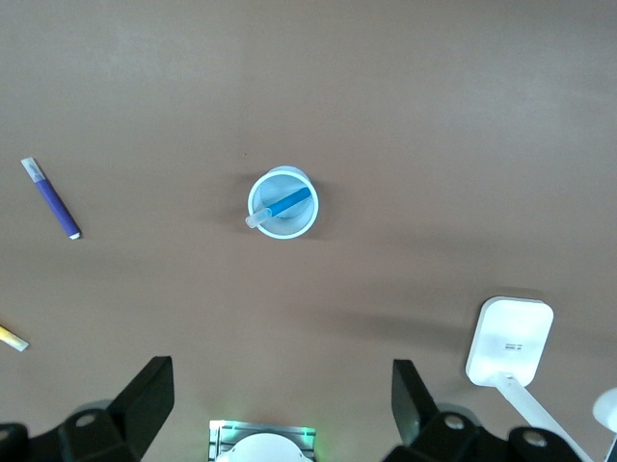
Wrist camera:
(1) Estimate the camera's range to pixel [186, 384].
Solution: 66.2 cm from the camera.
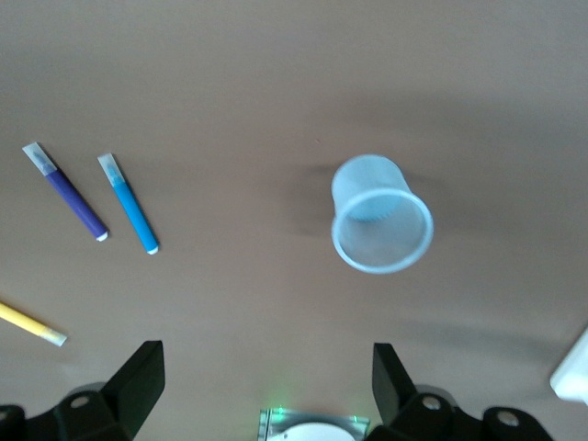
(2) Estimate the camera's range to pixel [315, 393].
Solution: 59.7 cm from the camera.
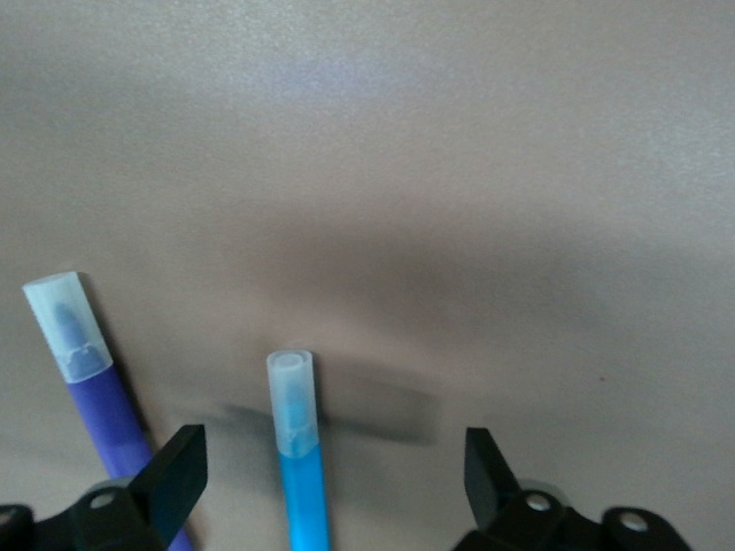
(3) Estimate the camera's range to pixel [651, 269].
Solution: 14.4 cm from the camera.
